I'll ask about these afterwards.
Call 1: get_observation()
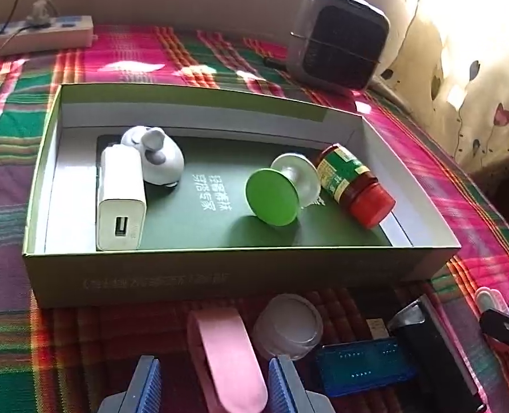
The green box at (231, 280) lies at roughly 15 centimetres from the camera.
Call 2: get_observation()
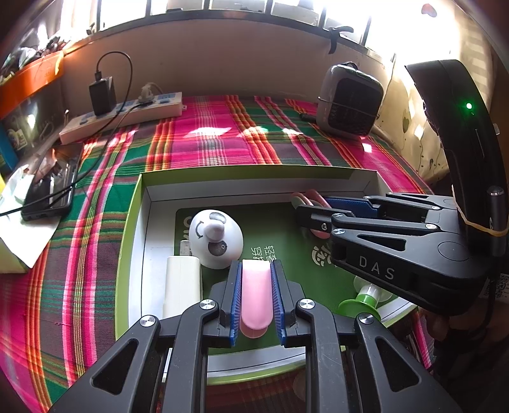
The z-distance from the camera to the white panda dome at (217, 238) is 13 centimetres.
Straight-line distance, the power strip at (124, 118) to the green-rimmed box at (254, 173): 27 centimetres.
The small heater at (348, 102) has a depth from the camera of 26 centimetres.
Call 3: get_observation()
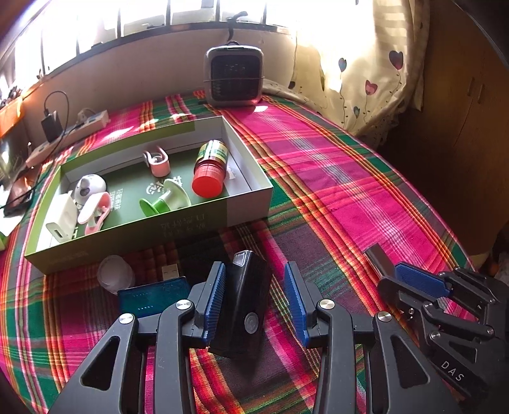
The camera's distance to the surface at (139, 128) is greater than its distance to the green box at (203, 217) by 15 centimetres.
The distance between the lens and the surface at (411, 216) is 19 centimetres.
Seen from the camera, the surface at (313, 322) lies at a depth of 7 centimetres.
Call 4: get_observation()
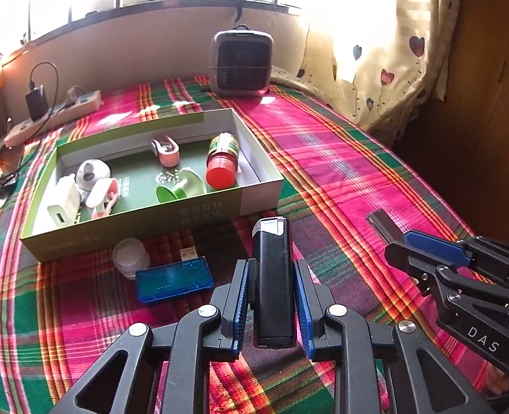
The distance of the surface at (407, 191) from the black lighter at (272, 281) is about 26 centimetres.
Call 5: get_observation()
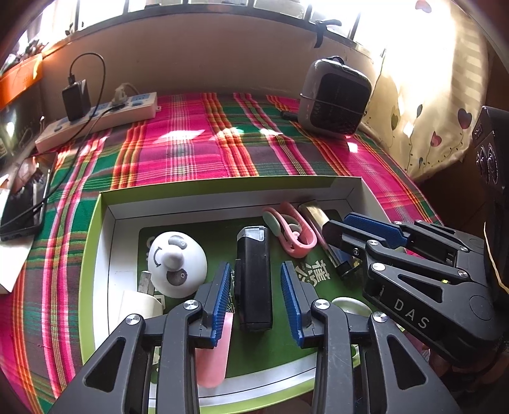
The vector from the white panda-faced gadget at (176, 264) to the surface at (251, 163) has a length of 15 centimetres.
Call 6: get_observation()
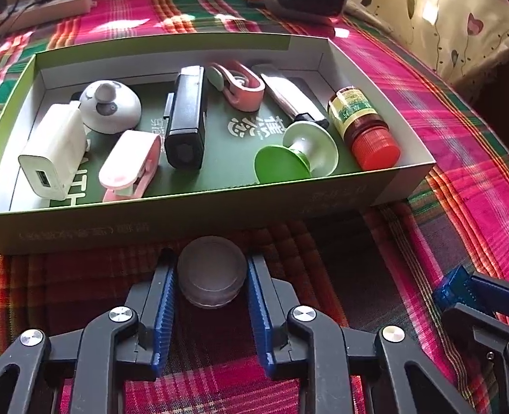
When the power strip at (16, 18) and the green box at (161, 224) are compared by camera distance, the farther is the power strip.
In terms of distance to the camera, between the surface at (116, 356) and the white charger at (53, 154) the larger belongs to the white charger at (53, 154).
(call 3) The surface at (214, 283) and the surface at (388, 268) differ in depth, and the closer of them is the surface at (214, 283).
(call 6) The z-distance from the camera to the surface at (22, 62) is 19 centimetres.
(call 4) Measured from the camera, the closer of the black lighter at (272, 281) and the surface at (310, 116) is the black lighter at (272, 281).
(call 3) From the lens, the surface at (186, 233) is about 15 centimetres away.
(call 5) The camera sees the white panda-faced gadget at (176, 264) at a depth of 11 centimetres.
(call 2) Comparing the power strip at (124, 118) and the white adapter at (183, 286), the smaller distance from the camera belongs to the white adapter.
